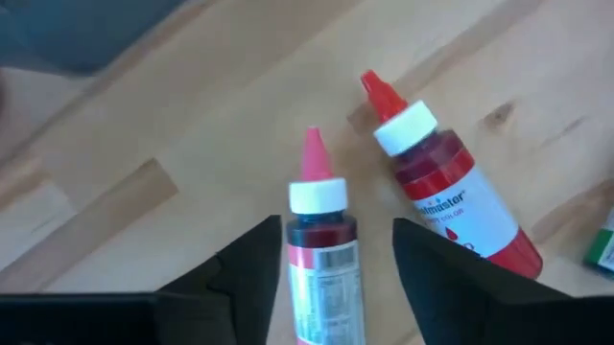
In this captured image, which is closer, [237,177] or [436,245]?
[436,245]

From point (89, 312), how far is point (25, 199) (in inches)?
7.31

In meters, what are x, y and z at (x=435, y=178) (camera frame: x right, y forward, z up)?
(0.055, 0.135, -0.001)

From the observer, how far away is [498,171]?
166 millimetres

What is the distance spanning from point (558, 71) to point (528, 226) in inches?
3.31

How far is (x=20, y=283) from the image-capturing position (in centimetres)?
17.1

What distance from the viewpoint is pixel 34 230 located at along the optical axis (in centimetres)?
16.9

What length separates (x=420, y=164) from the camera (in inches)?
5.35

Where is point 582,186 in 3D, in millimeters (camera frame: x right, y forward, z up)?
(148, 166, -6)

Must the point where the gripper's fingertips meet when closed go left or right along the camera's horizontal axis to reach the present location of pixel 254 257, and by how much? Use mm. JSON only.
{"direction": "left", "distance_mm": 23}

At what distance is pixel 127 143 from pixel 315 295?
0.412 ft

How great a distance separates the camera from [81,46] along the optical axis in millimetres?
143

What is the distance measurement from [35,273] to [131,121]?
0.333ft

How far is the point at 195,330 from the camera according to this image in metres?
0.04

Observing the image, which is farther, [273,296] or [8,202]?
[8,202]

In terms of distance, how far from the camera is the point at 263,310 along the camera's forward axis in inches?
3.20

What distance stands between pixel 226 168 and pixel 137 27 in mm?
83

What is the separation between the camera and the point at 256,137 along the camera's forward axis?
165mm

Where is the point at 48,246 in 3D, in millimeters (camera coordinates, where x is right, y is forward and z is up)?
(-144, 169, -39)

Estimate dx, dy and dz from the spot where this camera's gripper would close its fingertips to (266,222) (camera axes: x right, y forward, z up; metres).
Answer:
(-0.024, -0.011, 0.004)

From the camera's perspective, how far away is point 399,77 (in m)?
0.16

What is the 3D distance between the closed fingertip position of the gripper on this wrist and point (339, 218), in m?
0.03

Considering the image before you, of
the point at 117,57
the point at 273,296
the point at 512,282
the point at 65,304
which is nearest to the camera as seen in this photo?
the point at 65,304

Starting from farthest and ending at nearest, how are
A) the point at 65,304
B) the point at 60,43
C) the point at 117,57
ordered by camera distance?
the point at 117,57, the point at 60,43, the point at 65,304

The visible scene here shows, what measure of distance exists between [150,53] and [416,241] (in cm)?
16.0

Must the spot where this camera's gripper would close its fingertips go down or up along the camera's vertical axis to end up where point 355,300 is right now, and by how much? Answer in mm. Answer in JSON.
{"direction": "down", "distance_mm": 37}
